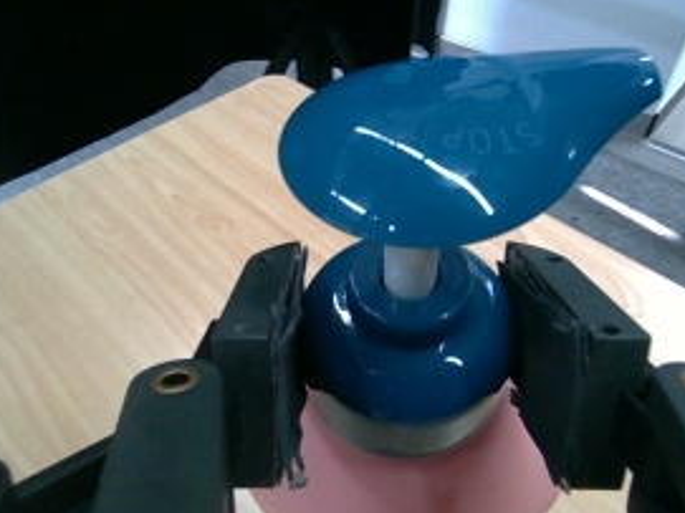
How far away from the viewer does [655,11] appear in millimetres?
1358

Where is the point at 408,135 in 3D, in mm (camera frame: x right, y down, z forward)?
(7, -14, 61)

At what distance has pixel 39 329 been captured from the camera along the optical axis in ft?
1.287

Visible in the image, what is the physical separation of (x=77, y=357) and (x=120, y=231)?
123 millimetres

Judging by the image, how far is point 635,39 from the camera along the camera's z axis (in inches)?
56.03

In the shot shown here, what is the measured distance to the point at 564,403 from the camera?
7.5 centimetres

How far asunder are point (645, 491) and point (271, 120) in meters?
0.537

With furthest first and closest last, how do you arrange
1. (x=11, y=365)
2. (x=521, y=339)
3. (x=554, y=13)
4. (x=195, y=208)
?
(x=554, y=13) → (x=195, y=208) → (x=11, y=365) → (x=521, y=339)

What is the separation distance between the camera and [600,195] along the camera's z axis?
4.534ft

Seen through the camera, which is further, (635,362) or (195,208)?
(195,208)

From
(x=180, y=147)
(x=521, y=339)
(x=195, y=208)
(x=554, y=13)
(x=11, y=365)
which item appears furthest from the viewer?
(x=554, y=13)

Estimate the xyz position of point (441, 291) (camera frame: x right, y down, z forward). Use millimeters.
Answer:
(15, 5, 81)

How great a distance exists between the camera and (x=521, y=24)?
5.346 feet

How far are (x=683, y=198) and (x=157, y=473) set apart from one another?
5.213 ft

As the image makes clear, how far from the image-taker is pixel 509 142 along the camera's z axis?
0.199 ft

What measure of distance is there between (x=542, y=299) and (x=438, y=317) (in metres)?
0.018

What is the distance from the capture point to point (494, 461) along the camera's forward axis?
0.091 metres

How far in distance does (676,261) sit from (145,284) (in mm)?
1215

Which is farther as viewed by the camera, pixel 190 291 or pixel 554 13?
pixel 554 13

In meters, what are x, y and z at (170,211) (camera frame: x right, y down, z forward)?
(-0.147, -0.039, 0.474)

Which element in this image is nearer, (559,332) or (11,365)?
(559,332)

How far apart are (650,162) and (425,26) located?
860mm

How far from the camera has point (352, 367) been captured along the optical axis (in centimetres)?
8.1
